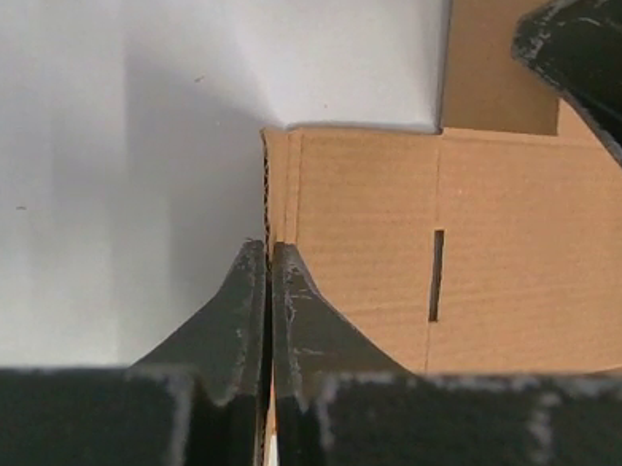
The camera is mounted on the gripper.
> Give the along-axis distance from the fingertip plane to the box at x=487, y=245.
1.2 in
> Relative to the gripper, how far over to the left or right is the box?
Right 2.6 in
